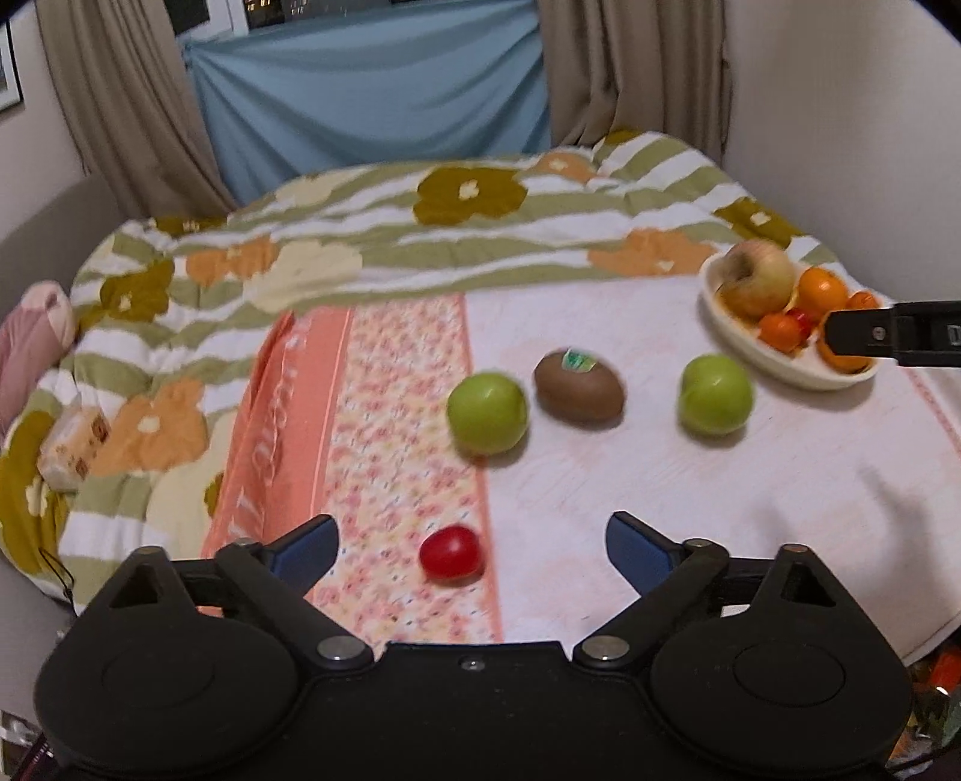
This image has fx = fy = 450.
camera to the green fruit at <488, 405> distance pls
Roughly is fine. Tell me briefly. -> Roughly 27 cm from the viewpoint.
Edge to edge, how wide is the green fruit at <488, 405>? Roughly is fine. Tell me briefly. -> Best guess: 5 cm.
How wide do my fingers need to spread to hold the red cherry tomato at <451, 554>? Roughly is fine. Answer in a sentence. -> I'd say 3 cm.
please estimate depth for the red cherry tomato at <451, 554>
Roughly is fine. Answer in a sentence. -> It's about 23 cm away.
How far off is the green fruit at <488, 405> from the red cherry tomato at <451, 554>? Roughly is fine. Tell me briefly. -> 9 cm or so.
